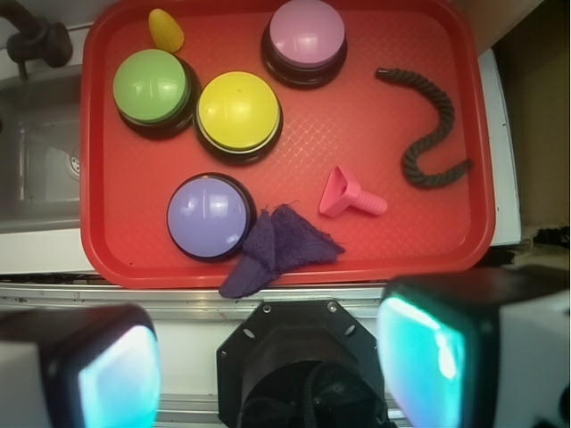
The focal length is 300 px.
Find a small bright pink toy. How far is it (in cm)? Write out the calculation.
Location: (349, 195)
Opposite edges: (324, 188), (387, 210)
Apparent span = √((387 − 324)² + (210 − 188)²) = 67 px
Actual span ≈ 6.2 cm
Distance = focal length × actual span / apparent span = 300 × 6.2 / 67 = 27.8 cm
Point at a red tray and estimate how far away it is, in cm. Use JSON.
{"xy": [98, 214], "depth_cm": 28.4}
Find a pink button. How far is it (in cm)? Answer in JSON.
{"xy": [306, 36], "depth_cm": 27.2}
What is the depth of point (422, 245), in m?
0.291
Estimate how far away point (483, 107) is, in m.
0.284
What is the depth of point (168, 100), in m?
0.260
